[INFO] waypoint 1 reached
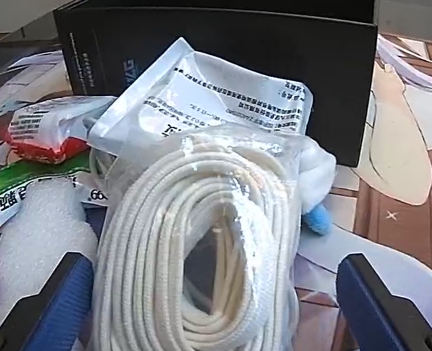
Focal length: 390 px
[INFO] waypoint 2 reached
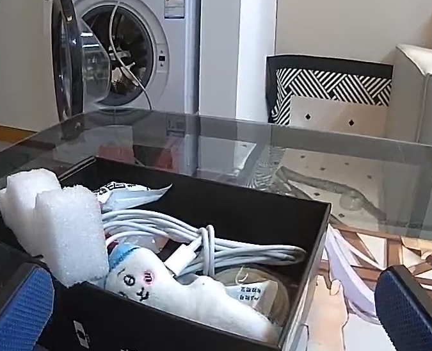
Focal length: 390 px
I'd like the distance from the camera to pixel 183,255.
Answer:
roughly 20.3 centimeters
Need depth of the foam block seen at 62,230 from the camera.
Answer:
roughly 14.5 centimeters
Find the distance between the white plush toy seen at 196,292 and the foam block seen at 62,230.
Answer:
roughly 6.1 centimeters
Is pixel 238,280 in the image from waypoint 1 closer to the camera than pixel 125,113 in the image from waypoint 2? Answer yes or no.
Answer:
yes
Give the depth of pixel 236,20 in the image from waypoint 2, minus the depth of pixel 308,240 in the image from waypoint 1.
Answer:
94.7 centimeters
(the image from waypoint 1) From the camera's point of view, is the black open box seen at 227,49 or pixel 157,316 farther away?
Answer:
the black open box seen at 227,49
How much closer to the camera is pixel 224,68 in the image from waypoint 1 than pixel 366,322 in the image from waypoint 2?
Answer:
7.2 centimeters
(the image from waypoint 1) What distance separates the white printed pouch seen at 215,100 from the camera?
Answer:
roughly 15.7 centimeters
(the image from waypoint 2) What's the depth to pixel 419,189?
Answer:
roughly 43.4 centimeters
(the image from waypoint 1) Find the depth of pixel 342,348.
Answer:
roughly 11.8 centimeters
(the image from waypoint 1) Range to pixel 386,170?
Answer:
roughly 18.4 centimeters
